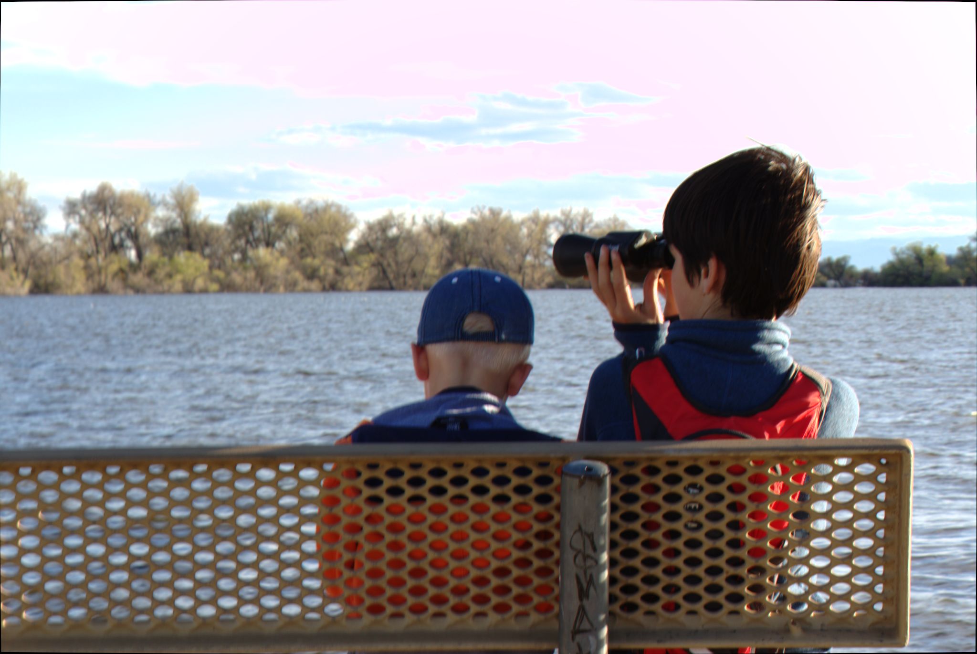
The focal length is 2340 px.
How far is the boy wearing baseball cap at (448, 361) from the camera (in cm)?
304.0
